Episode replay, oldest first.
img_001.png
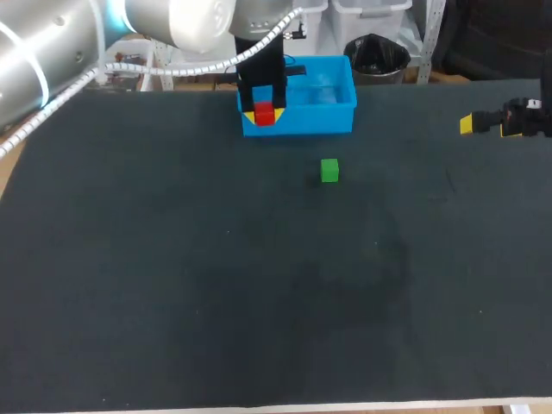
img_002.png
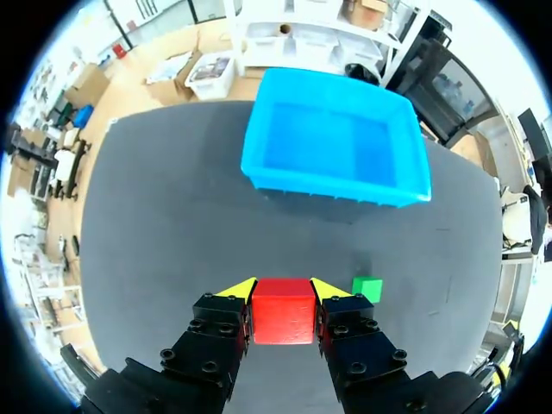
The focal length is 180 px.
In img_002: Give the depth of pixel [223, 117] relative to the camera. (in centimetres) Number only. 25.4
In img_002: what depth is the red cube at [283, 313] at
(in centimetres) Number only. 8.8
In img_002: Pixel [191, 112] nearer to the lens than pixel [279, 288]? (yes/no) No
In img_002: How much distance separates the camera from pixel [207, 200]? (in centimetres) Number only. 23.0
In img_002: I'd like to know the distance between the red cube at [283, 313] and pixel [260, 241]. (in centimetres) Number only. 14.1
